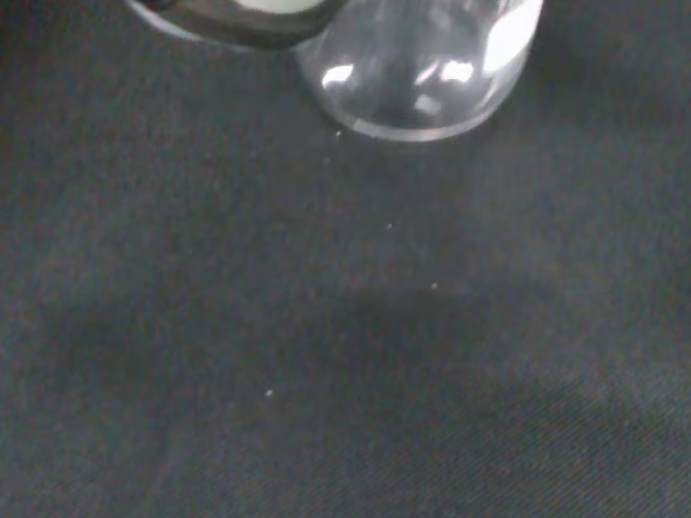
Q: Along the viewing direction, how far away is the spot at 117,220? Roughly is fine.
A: approx. 15 cm
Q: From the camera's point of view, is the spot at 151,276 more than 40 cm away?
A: no
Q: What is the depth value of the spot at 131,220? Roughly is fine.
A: approx. 15 cm
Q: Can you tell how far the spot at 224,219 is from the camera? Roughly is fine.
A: approx. 15 cm
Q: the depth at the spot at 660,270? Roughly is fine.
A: approx. 15 cm
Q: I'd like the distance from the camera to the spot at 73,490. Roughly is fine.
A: approx. 13 cm
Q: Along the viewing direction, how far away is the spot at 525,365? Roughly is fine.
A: approx. 14 cm
